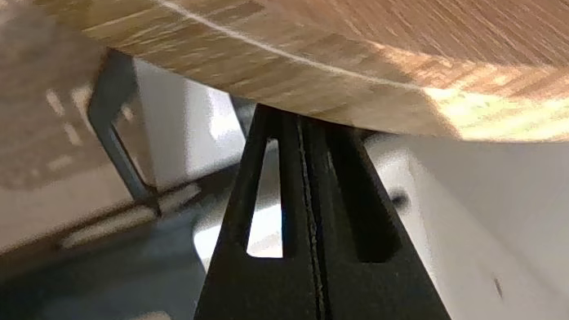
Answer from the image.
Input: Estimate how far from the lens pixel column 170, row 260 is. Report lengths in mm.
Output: approximately 243 mm
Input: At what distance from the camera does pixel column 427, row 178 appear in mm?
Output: approximately 231 mm
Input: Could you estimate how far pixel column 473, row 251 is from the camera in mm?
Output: approximately 205 mm
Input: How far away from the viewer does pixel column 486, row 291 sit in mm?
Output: approximately 208 mm
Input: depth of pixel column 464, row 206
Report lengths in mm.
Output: approximately 203 mm
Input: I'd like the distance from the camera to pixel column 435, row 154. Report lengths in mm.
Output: approximately 236 mm
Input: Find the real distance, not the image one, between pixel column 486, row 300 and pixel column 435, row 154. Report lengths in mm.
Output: approximately 62 mm
